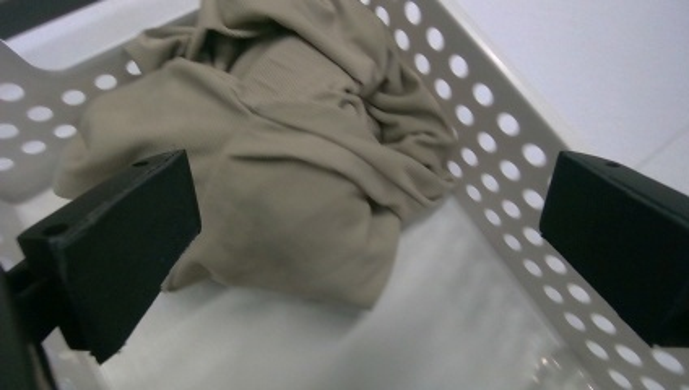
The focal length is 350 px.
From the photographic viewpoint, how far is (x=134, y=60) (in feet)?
0.49

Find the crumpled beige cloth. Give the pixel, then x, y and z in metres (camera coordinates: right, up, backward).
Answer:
[285,155], at (-0.019, 0.013, -0.118)

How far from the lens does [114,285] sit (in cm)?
6.2

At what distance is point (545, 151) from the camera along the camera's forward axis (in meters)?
0.12

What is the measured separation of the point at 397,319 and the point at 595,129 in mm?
172

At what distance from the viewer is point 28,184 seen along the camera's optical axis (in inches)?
6.84

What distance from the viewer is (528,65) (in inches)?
9.01

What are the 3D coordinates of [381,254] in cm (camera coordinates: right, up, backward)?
(1.6, -2.5, -14.4)

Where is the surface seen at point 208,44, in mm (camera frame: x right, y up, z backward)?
(-55, 61, -143)

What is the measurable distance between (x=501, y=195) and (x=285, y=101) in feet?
0.34

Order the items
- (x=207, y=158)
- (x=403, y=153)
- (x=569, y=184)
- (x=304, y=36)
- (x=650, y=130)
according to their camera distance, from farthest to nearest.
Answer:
1. (x=650, y=130)
2. (x=403, y=153)
3. (x=304, y=36)
4. (x=207, y=158)
5. (x=569, y=184)

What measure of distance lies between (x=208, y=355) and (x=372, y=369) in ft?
0.26

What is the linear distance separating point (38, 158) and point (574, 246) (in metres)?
0.22

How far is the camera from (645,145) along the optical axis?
21.8 cm

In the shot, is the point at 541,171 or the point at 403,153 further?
the point at 403,153

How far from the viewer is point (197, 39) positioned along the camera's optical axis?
13.8 cm

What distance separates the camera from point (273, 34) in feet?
0.46
